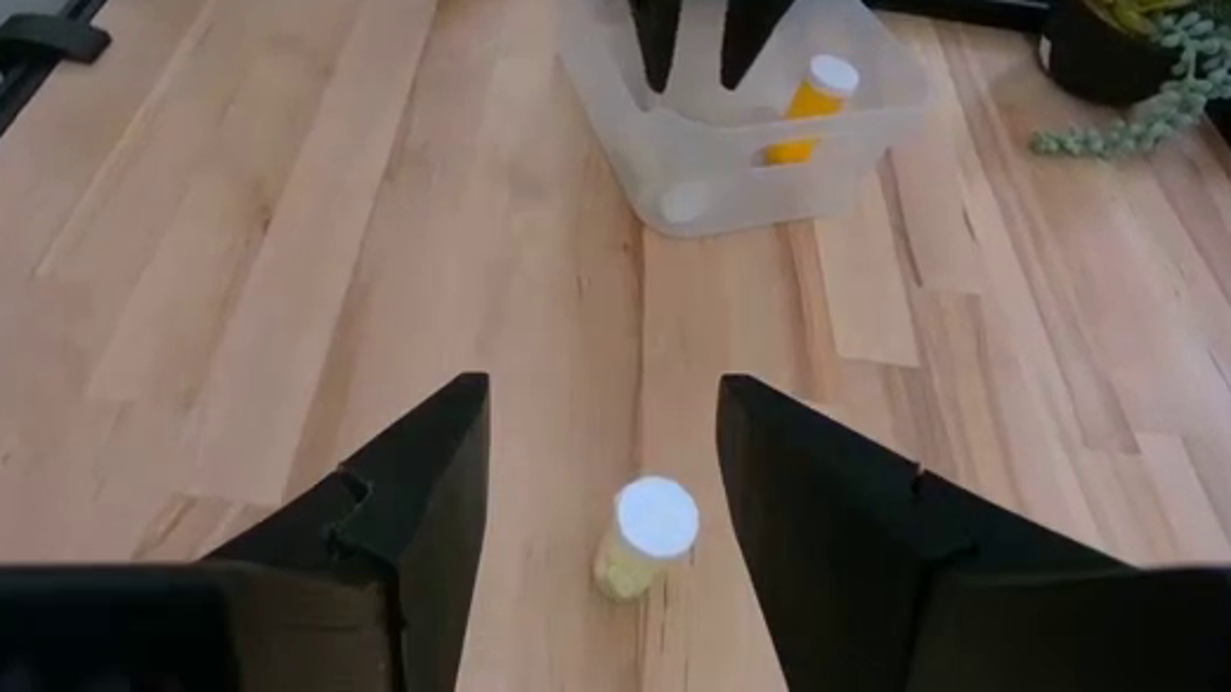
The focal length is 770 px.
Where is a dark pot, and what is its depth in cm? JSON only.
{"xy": [1109, 67], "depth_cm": 47.7}
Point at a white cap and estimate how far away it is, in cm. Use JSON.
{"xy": [653, 504], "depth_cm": 24.3}
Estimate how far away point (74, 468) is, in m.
0.29
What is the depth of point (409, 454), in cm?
7.7
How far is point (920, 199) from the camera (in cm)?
43.2
